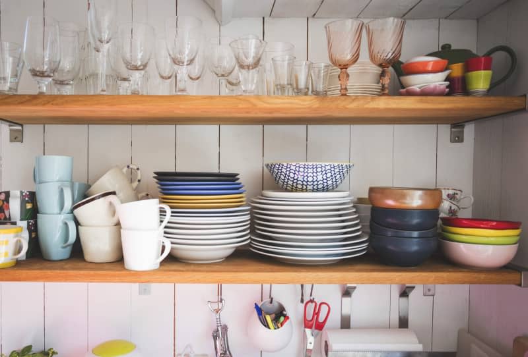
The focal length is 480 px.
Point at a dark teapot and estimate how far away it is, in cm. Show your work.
Location: (466, 55)
Endpoints: (395, 63), (516, 59)
Size in pixels = sqrt((516 - 395)^2 + (63 - 59)^2) = 121 px
True size: about 29.2 cm
Distance from the camera = focal length * true size / size in pixels = 480 * 29.2 / 121 = 115.8 cm
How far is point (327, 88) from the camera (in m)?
1.148
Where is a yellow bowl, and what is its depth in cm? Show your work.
Location: (481, 231)
Endpoints: (441, 229), (520, 233)
Size in pixels = sqrt((520 - 441)^2 + (233 - 229)^2) = 79 px
True size: about 17.1 cm
Distance from the camera = focal length * true size / size in pixels = 480 * 17.1 / 79 = 103.9 cm
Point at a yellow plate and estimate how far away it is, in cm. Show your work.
Location: (202, 197)
Endpoints: (160, 197), (245, 196)
Size in pixels = sqrt((245 - 160)^2 + (197 - 196)^2) = 85 px
True size: about 18.9 cm
Distance from the camera = focal length * true size / size in pixels = 480 * 18.9 / 85 = 106.7 cm
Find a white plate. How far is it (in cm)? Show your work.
Location: (308, 258)
Endpoints: (250, 249), (366, 251)
Size in pixels = sqrt((366 - 250)^2 + (251 - 249)^2) = 116 px
True size: about 25.7 cm
Distance from the camera = focal length * true size / size in pixels = 480 * 25.7 / 116 = 106.3 cm
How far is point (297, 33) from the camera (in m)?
1.292
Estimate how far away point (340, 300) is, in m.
1.314
